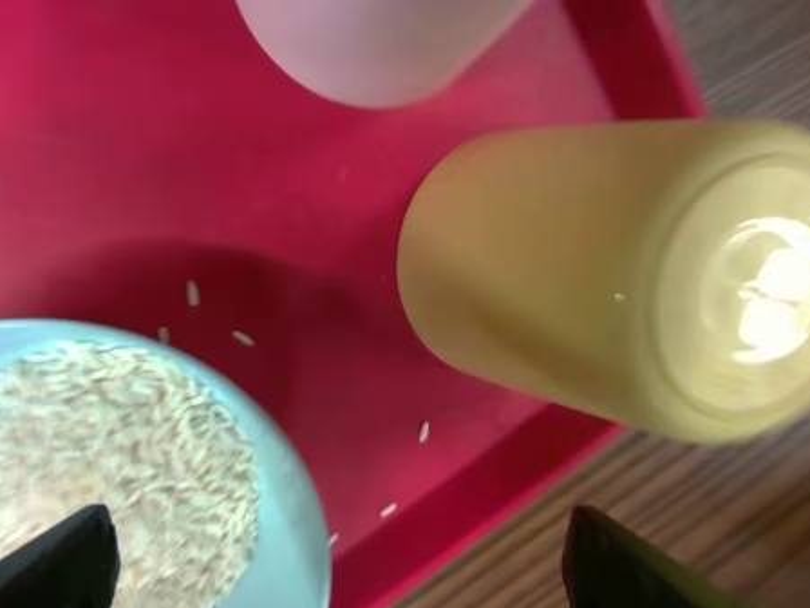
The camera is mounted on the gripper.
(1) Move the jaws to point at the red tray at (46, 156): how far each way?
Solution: 7.4 cm to the left, 4.7 cm up
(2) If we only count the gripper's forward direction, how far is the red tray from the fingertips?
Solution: about 7.7 cm
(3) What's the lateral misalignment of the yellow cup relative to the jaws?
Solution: 4.6 cm to the right
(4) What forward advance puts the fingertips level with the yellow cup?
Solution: about 1.4 cm
